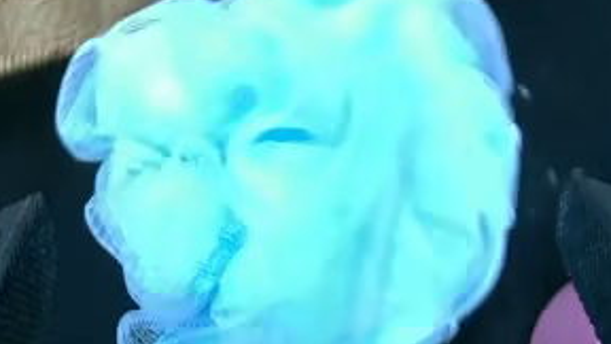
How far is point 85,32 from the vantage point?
0.252 meters

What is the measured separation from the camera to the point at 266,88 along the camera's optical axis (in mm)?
174

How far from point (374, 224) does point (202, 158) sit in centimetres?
4.8

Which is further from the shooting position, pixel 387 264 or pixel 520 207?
pixel 520 207

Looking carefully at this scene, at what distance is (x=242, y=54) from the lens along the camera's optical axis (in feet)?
0.581

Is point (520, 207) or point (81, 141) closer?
point (81, 141)

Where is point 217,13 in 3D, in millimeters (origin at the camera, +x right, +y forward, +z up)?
(-24, 185, 42)

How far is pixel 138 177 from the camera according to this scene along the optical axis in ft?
0.599

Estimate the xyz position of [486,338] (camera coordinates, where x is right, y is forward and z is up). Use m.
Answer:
(0.072, 0.275, -0.067)

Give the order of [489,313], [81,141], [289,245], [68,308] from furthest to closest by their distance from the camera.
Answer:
[489,313], [68,308], [81,141], [289,245]

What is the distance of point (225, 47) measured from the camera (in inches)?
7.02

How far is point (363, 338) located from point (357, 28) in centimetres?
8.1

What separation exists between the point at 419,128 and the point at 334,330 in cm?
5.6

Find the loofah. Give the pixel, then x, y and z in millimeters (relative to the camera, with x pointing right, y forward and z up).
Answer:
[306, 170], at (0, 171, 0)

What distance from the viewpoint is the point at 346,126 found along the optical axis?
6.78 inches

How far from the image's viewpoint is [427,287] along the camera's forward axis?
182 millimetres

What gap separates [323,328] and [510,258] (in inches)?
5.10

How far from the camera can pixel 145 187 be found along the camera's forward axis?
7.14 inches
